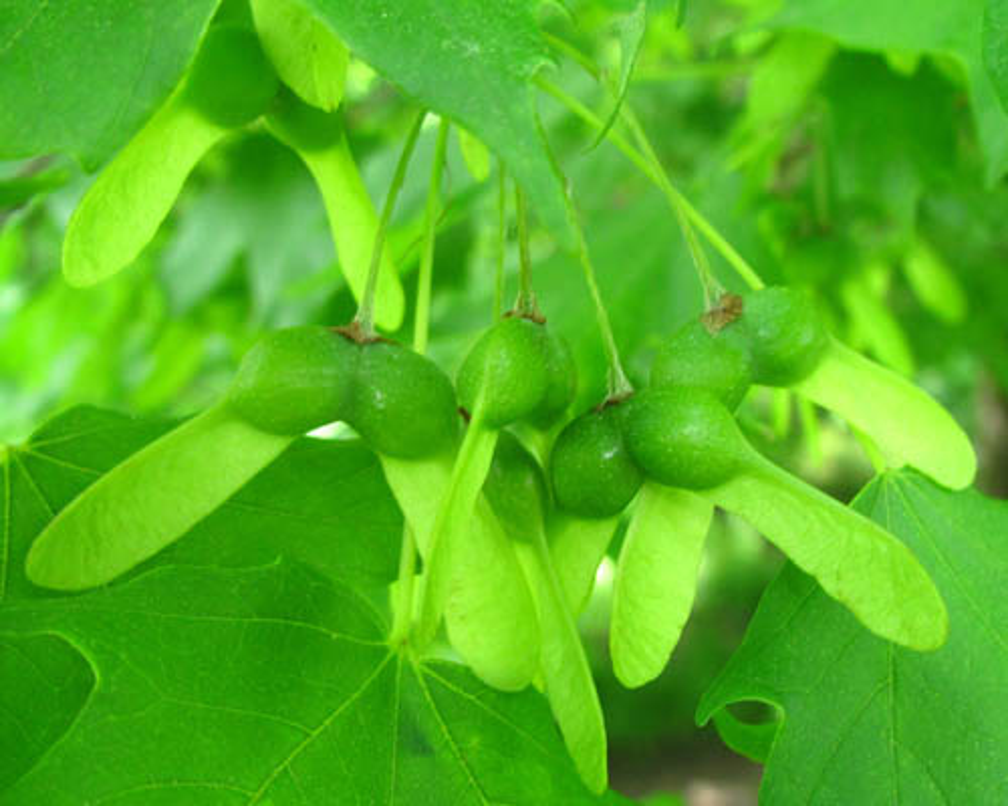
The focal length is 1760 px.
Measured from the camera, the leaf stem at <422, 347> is 13.0 cm away.
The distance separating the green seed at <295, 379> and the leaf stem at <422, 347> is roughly 1.2 cm.
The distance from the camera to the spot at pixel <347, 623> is 12.8 cm.
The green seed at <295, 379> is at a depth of 12.2 cm.
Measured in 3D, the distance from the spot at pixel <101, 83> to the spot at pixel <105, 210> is 1.1 cm.
